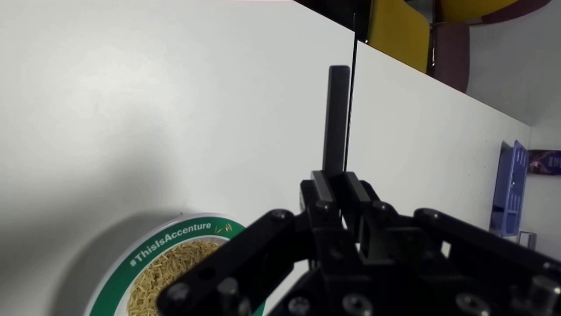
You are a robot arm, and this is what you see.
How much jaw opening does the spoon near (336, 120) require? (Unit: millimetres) 11 mm
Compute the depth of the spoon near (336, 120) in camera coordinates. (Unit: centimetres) 16.2 cm
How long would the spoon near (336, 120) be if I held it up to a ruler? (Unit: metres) 0.055 m
